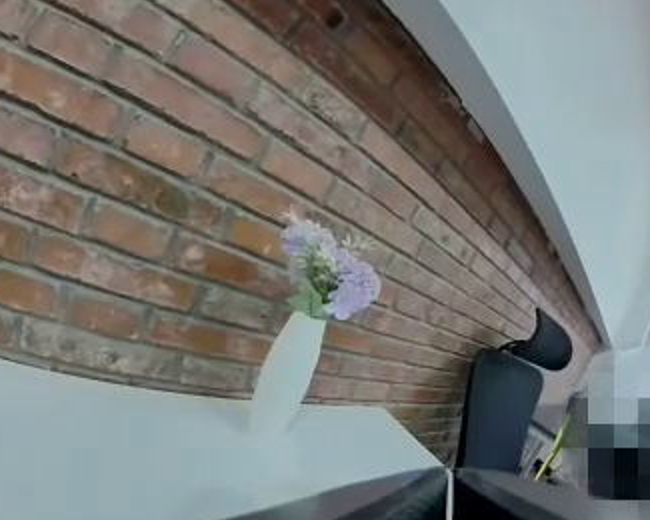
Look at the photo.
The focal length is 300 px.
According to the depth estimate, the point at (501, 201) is 727 mm from the camera.
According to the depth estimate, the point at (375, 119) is 531 mm from the camera.
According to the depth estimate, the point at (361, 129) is 527 mm from the camera.
